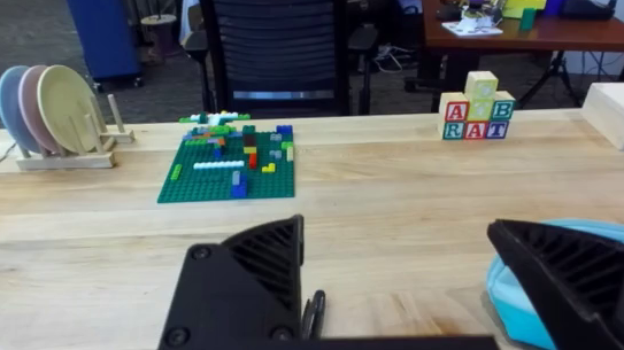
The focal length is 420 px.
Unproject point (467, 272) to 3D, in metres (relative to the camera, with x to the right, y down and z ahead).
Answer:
(0.143, 0.090, 0.386)

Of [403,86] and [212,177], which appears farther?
[403,86]

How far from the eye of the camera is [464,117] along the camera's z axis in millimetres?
572

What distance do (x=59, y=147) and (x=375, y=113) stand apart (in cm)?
216.5

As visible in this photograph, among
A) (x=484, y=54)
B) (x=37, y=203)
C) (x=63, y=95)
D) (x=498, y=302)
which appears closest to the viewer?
(x=498, y=302)

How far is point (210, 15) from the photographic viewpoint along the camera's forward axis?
50.87 inches

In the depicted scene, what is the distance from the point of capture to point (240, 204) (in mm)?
470

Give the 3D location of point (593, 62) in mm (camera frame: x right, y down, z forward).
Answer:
(1845, -736, 2790)

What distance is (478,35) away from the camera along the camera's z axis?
54.61 inches

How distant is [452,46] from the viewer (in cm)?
137.2

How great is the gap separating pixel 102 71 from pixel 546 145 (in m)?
3.071

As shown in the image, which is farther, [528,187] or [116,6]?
[116,6]

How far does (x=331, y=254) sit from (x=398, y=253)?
0.214 ft

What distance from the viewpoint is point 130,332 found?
0.332m

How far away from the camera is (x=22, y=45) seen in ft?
12.009

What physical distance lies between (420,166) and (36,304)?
1.424ft

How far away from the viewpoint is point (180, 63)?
10.933 feet

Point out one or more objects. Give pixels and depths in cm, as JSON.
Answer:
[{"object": "green Lego baseplate", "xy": [229, 165], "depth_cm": 52.9}]
